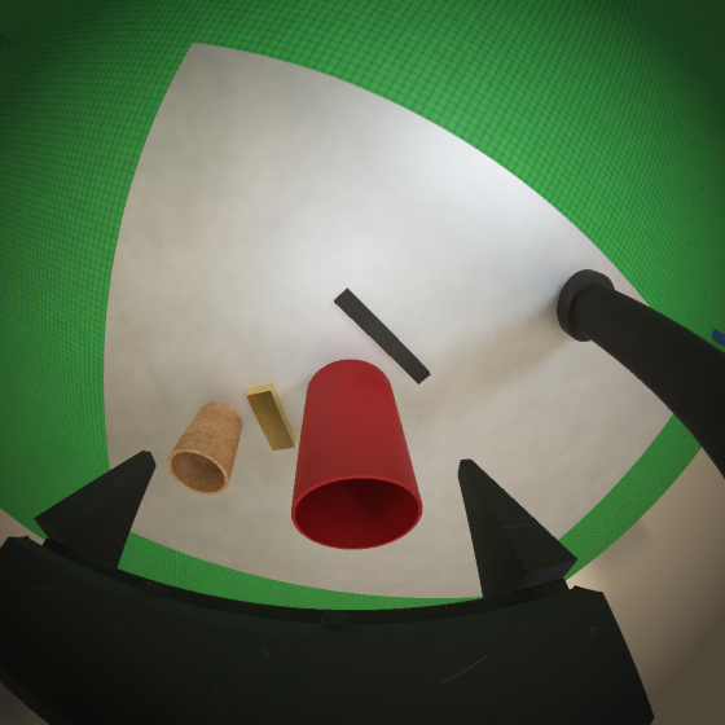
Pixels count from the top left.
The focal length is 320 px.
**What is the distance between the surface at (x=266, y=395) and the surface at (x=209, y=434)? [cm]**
7.7 centimeters

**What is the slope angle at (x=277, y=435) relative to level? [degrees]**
0 degrees

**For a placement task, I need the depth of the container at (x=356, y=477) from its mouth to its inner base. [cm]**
16.4 centimeters

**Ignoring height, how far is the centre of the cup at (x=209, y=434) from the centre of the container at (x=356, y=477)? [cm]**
16.8 centimeters

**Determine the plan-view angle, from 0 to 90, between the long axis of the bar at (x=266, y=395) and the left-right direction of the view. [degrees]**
78 degrees

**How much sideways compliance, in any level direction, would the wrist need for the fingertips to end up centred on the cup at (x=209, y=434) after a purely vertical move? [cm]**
22.0 centimeters

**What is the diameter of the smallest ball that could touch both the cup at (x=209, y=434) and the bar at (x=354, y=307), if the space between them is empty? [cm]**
18.2 centimeters

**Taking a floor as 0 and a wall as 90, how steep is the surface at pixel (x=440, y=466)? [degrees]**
0 degrees

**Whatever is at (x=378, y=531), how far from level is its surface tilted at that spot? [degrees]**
90 degrees

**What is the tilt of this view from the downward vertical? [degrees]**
28 degrees

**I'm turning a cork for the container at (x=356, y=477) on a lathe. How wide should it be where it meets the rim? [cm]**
9.4 centimeters

